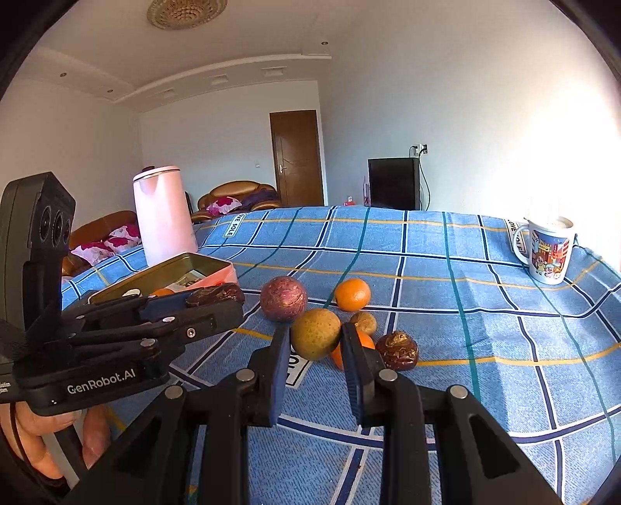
depth of point (x=441, y=234): 0.386 m
depth of point (x=468, y=255): 0.347 m
depth of point (x=277, y=215): 0.532 m
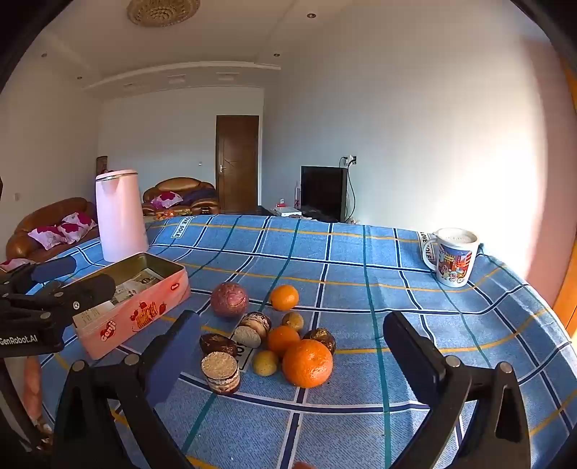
depth of point (x=264, y=97): 3.807 m
depth of point (x=291, y=301): 0.294 m
depth of point (x=402, y=186): 1.279 m
